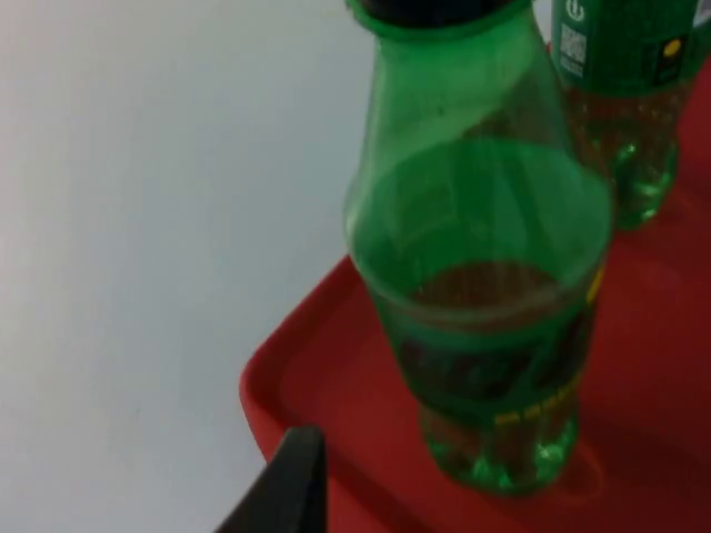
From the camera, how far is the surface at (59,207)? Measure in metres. approx. 0.438 m
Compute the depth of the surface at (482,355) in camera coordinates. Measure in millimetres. approx. 164 mm
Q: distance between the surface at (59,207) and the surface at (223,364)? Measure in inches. approx. 7.0 in
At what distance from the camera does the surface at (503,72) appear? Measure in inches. approx. 4.8 in
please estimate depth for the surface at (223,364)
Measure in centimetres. approx. 34.5 cm
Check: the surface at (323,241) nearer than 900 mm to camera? yes
